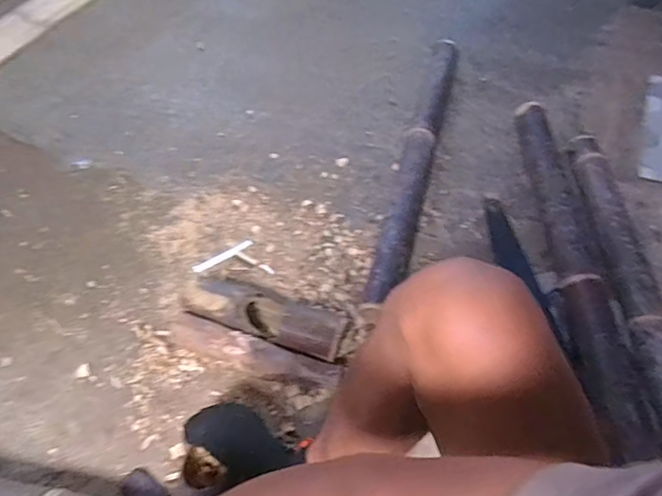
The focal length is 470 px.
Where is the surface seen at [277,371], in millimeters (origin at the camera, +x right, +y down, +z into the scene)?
(-85, 194, 730)

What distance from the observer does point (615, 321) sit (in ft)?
2.574

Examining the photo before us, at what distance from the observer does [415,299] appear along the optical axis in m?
0.372

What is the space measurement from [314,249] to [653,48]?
1018mm

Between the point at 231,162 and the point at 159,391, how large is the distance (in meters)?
0.493

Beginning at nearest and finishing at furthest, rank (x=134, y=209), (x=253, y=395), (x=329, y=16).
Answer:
(x=253, y=395)
(x=134, y=209)
(x=329, y=16)

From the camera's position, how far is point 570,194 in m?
0.908

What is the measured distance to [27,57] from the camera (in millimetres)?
1140

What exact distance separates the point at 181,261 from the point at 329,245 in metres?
0.282

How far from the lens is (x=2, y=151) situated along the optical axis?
98.5cm

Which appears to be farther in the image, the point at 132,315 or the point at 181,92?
the point at 181,92

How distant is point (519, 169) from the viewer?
1032 mm

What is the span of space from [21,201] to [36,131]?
0.187 m

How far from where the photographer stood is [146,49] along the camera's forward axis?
1184 millimetres

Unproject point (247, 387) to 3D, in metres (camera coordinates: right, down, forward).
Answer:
(-0.136, 0.228, 0.758)

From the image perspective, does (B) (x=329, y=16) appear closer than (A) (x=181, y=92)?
No

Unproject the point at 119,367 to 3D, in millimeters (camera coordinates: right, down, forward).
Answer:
(-347, 196, 759)

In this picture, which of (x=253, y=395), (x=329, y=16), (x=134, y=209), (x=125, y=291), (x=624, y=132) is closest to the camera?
(x=253, y=395)

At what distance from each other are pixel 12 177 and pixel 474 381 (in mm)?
1000

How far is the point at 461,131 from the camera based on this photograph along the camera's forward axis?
42.75 inches

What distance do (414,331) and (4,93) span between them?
45.02 inches

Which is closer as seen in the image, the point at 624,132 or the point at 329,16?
the point at 624,132

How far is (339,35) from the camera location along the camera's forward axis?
4.166 ft
